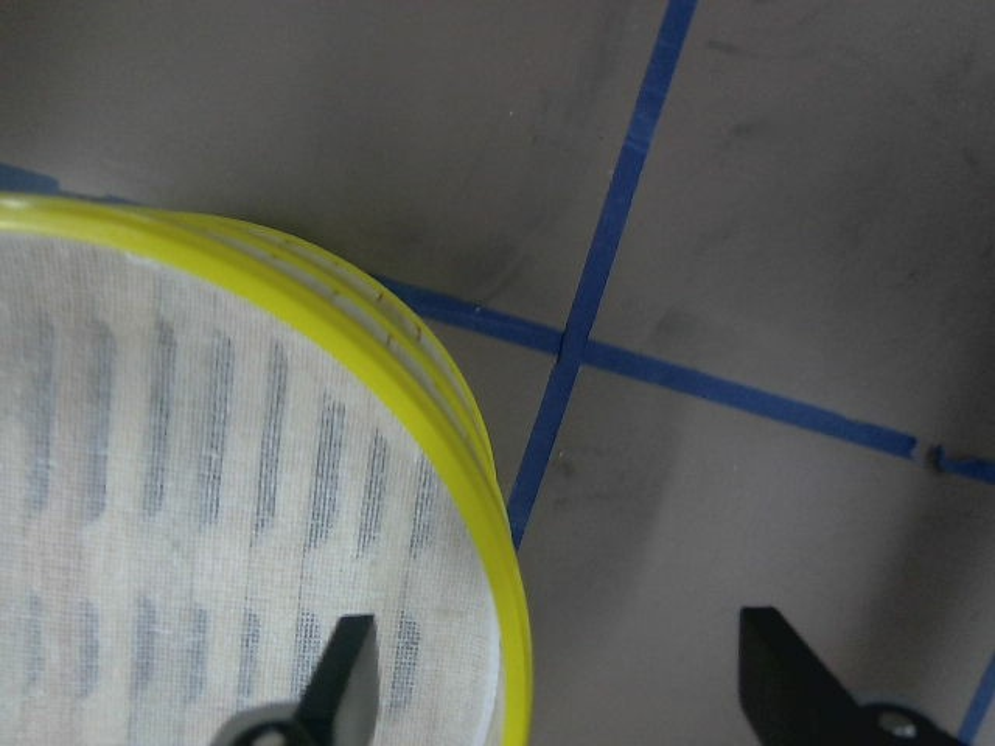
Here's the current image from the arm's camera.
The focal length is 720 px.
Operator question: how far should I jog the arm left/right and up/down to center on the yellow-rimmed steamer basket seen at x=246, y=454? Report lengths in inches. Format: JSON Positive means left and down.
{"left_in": 3.0, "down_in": -1.4}
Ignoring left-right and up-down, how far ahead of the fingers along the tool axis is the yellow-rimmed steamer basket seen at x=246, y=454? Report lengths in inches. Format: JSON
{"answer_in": 1.1}
